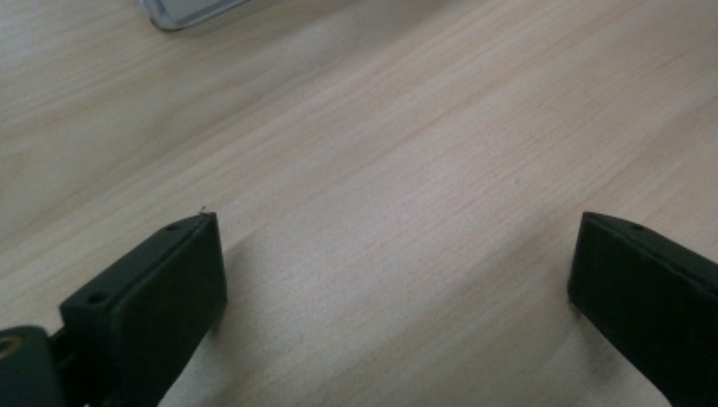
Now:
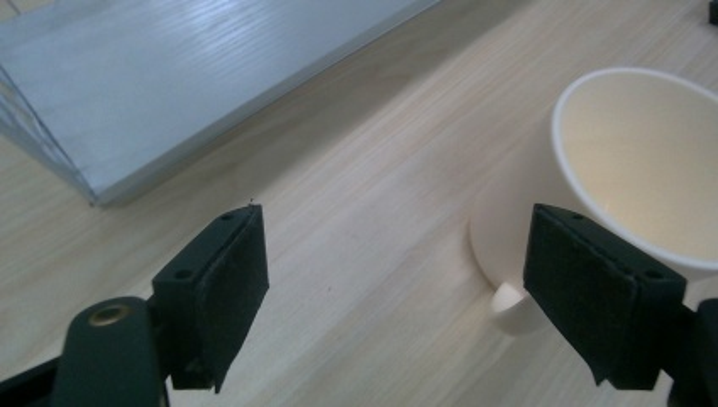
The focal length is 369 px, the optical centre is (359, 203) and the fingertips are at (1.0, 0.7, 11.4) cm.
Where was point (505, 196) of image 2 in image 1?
out of view
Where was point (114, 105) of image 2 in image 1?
out of view
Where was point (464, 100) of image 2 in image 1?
out of view
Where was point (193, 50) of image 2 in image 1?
out of view
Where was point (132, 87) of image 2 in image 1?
out of view
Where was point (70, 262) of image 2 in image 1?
[117, 100]
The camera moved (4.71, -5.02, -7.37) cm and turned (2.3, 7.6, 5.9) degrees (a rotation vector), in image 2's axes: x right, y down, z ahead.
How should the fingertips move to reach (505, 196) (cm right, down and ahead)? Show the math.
Same point in image 1: out of view, so can't triangulate
Estimated depth: about 16.2 cm
Right of the camera = (x - centre x) * depth / focal length = (505 - 359) * 16.2 / 369 = 6.4 cm
Down from the camera = (y - centre y) * depth / focal length = (196 - 203) * 16.2 / 369 = -0.3 cm
Offset = (right, down, depth) - fingertips = (6.4, -0.3, 16.2) - (1.0, 0.7, 11.4) = (5.4, -1.0, 4.8) cm
Would the fingertips close on that exact spot? no
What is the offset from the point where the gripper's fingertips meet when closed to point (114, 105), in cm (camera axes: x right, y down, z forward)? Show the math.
Same point in image 1: out of view, so can't triangulate
Estimated depth: about 21.1 cm
Right of the camera: about -14.2 cm
Down from the camera: about -5.7 cm
Offset = (right, down, depth) - fingertips = (-14.2, -5.7, 21.1) - (1.0, 0.7, 11.4) = (-15.2, -6.4, 9.7) cm
Would the fingertips close on that exact spot? no
